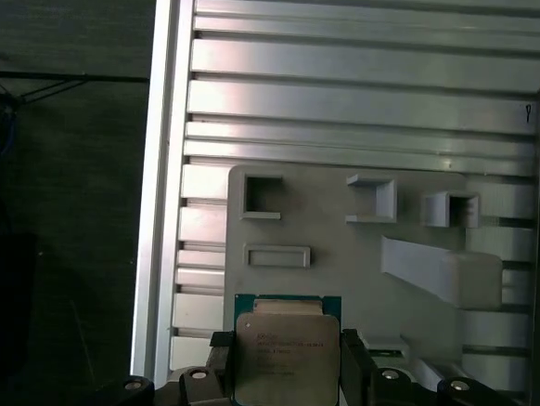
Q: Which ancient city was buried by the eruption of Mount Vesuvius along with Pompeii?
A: Herculaneum
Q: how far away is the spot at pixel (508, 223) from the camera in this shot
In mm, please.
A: 345
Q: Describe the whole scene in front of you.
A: A silvery metal table with long parallel grooves fills most of the view, with a dark floor to its left. On the table is a grey board with several raised, box-like holders and a pale wedge-shaped piece. At the bottom, a black gripper holds a metal-topped chip with a green edge.
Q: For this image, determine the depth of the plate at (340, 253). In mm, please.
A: 335
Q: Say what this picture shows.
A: A black gripper holds a computer processor over a grey board with raised holders, which rests on a slotted metal table.
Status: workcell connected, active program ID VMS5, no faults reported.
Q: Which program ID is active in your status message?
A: The active program ID is VMS5.
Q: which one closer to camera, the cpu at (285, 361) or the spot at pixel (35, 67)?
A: cpu at (285, 361)
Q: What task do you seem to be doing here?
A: Handling a computer chip
